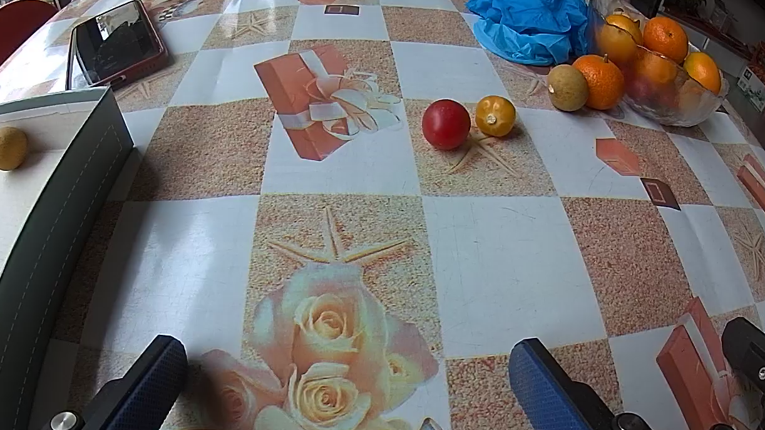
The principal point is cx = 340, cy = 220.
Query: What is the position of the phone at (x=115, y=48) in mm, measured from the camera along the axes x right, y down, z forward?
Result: (-169, -132, 222)
